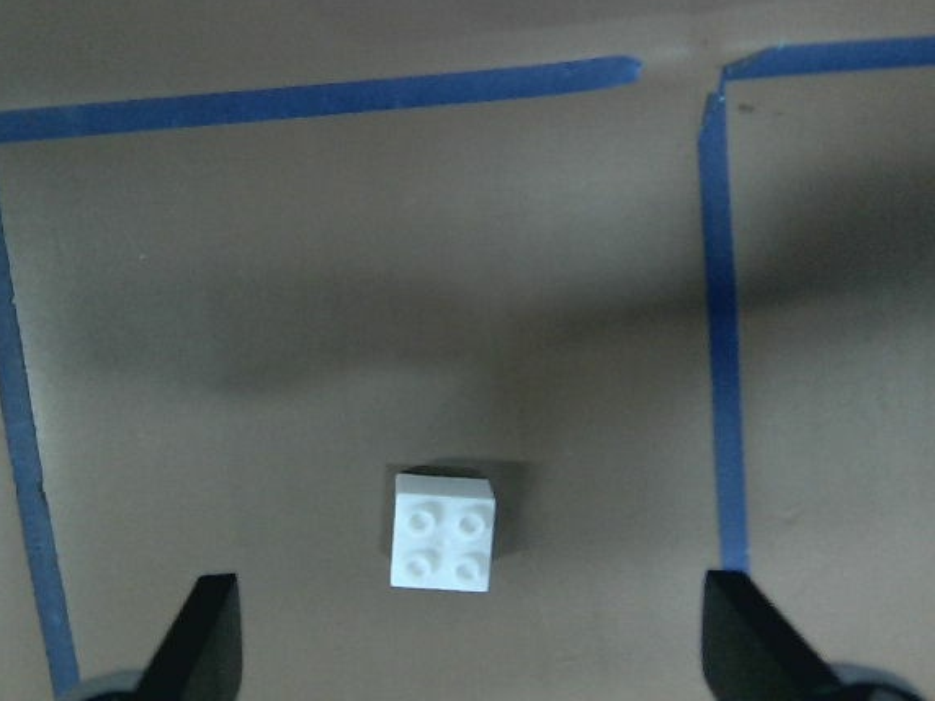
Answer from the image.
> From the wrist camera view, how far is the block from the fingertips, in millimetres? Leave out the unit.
79
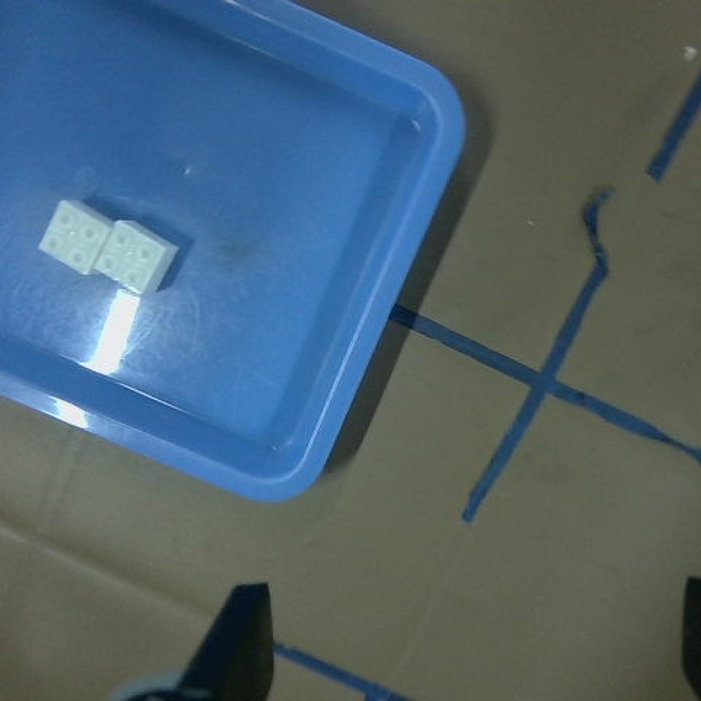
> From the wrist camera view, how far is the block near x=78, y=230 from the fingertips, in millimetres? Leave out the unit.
336
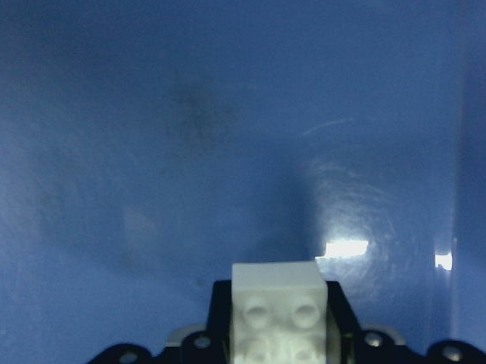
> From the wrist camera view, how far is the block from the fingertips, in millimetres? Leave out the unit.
26
